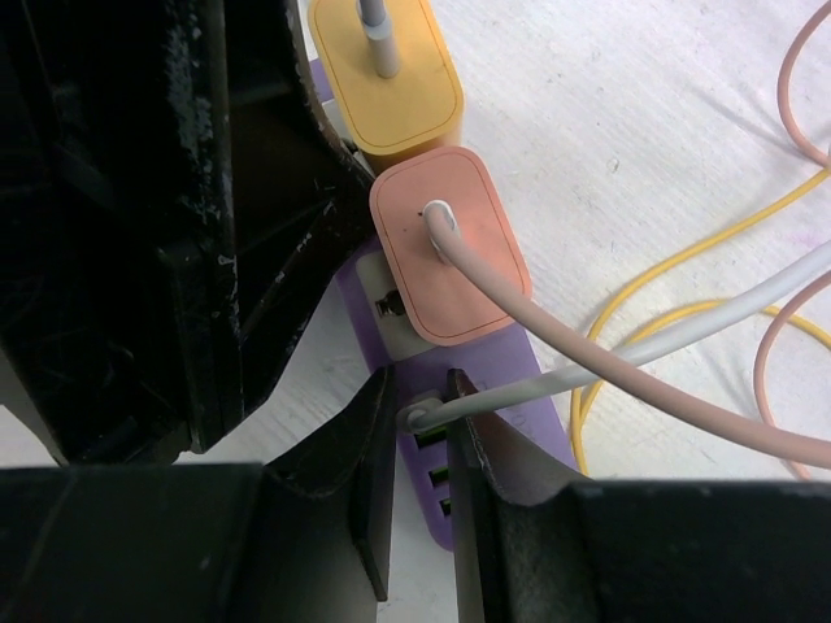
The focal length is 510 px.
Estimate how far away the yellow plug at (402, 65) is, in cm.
11.0
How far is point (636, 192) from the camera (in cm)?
18.2
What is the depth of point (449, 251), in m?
0.101
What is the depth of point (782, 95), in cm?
18.1
